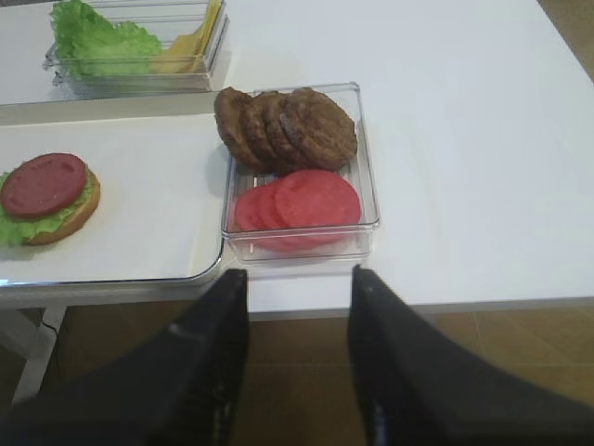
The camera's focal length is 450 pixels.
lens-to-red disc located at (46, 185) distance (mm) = 448
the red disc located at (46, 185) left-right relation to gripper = left
